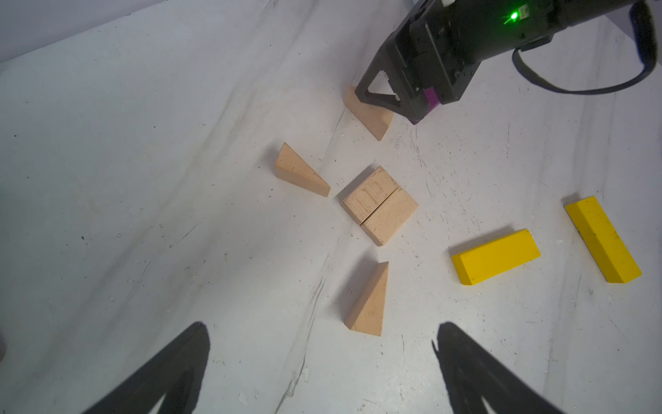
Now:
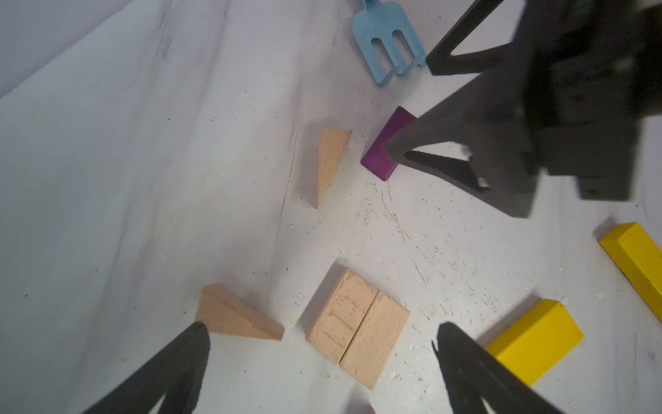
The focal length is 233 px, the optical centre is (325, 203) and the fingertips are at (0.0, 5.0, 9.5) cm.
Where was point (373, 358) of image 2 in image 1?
[388, 225]
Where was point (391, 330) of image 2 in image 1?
[403, 211]
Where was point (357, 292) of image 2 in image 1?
[384, 182]
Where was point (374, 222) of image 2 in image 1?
[402, 148]
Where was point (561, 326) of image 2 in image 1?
[525, 243]
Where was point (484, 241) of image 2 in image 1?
[479, 183]
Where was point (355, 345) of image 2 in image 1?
[377, 214]
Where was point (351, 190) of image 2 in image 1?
[389, 124]
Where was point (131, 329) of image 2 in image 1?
[221, 167]
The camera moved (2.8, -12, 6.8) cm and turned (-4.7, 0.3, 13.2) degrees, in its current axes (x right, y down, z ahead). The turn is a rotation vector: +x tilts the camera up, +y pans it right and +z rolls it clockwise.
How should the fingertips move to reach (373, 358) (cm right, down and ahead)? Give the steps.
Match in image 1: (388, 225)
Lens distortion: small
With the camera's turn undone = (388, 225) rotated by (4.7, -0.3, -13.2) degrees = (388, 191)
Disparity in y = 191 - 358 = -167 px
Pixels from centre = 191 - 203 = -12 px
Depth = (focal length * move down - pixels from centre * move ahead) / disparity = (233 * (-12) - (-12) * 6.8) / (-167) = (-2796 - (-81.6)) / (-167) = -2714.4 / (-167) = 16.3 cm
Right of the camera ≈ 3.4 cm
Down from the camera ≈ 10.2 cm
Offset = (right, down, depth) - fingertips = (3.4, 10.2, 16.3) - (0.0, 5.0, 9.5) = (3.4, 5.2, 6.8) cm
Between the fingers? no
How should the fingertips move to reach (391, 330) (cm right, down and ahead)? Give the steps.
Match in image 1: (403, 211)
Lens distortion: small
With the camera's turn undone = (403, 211) rotated by (4.7, -0.3, -13.2) degrees = (400, 174)
Disparity in y = 174 - 330 = -156 px
Pixels from centre = 174 - 203 = -29 px
Depth = (focal length * move down - pixels from centre * move ahead) / disparity = (233 * (-12) - (-29) * 6.8) / (-156) = (-2796 - (-197.2)) / (-156) = -2598.8 / (-156) = 16.7 cm
Right of the camera ≈ 4.7 cm
Down from the camera ≈ 8.5 cm
Offset = (right, down, depth) - fingertips = (4.7, 8.5, 16.7) - (0.0, 5.0, 9.5) = (4.7, 3.5, 7.2) cm
Between the fingers? no
